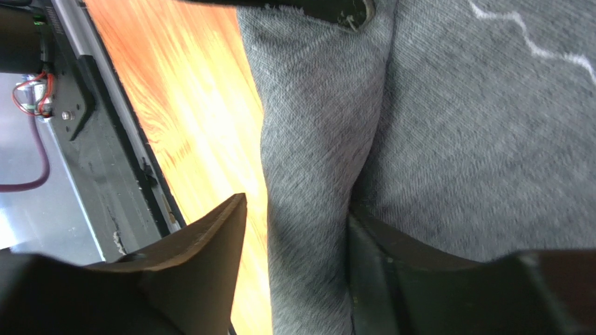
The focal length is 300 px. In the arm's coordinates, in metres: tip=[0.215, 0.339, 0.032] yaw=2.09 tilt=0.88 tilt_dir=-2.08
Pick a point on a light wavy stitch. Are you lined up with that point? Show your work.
Light wavy stitch: at (578, 59)
Going straight down, the gripper lands at: (293, 200)
Error right in the image ≈ 0.102 m
Error up in the image ≈ 0.058 m
Image right, in the arm's axes = (cos(yaw), sin(yaw)) = (cos(2.09), sin(2.09)) = (-0.496, 0.868)
Image up, in the arm's axes = (-sin(yaw), cos(yaw)) = (-0.868, -0.496)
Move = error right · image right + error up · image up = 0.102 · (-0.496, 0.868) + 0.058 · (-0.868, -0.496) = (-0.101, 0.060) m
Goal = tip + move = (0.215, 0.339) + (-0.101, 0.060) = (0.114, 0.399) m
Distance to move = √((-0.101)² + 0.060²) = 0.117 m
Lined up (within 0.02 m)? 0.117 ≥ 0.02, so no
